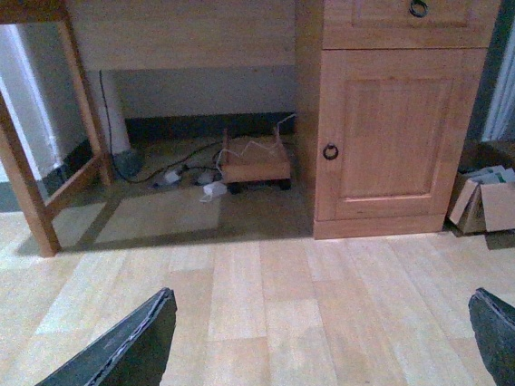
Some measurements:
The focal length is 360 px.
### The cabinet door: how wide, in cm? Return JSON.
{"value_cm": 39.6}

